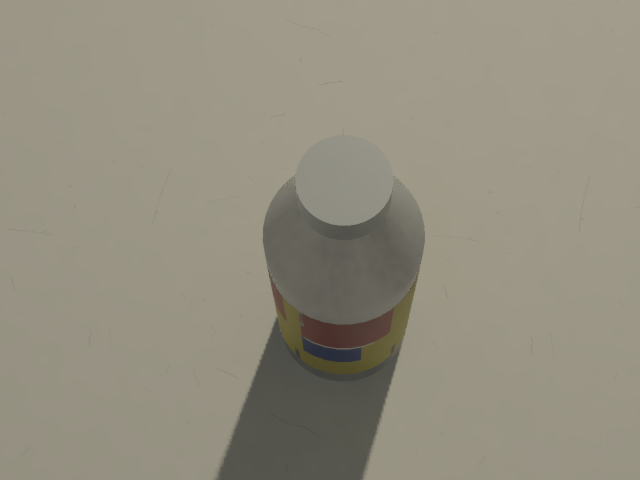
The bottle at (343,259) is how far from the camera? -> about 34.7 centimeters
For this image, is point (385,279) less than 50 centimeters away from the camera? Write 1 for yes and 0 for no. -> 1
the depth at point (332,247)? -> about 34.3 centimeters
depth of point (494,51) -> about 52.3 centimeters
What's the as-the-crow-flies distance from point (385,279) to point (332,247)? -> about 2.6 centimeters
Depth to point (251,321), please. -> about 48.0 centimeters
